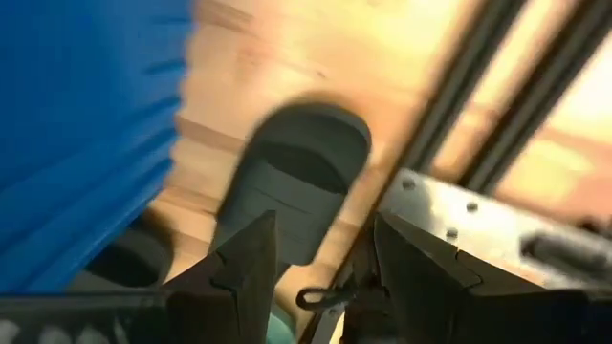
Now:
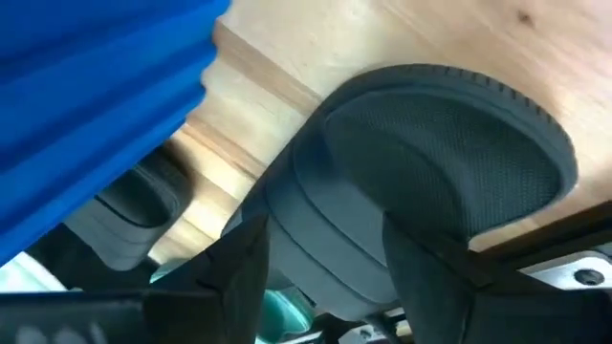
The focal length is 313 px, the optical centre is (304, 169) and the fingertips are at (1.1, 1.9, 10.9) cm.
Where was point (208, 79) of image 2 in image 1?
[176, 154]
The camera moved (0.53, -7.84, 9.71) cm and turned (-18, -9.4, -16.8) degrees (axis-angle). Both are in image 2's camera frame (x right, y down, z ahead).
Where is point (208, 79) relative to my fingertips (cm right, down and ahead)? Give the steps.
In image 1: (176, 154)
Lens distortion: small
Corrected for the turn = (176, 154) rotated by (18, 9.4, 16.8) degrees = (249, 24)
Shift in y = 24 − 79 = -55 px
Pixels from centre = 24 − 169 = -145 px
Depth = (focal length × move down − pixels from centre × move ahead) ÷ shift = (313 × (-7.84) − (-145) × 9.71) ÷ (-55) = (-2453.92 − (-1407.95)) ÷ (-55) = -1045.97 ÷ (-55) = 19.0 cm
Right of the camera = (x − centre x) × depth ÷ focal length = (208 − 304) × 19.0 ÷ 313 = -5.8 cm
Down from the camera = (y − centre y) × depth ÷ focal length = (79 − 169) × 19.0 ÷ 313 = -5.5 cm
Offset = (right, down, depth) − fingertips = (-5.8, -5.5, 19.0) − (1.1, 1.9, 10.9) = (-6.9, -7.4, 8.1) cm
Between the fingers? no
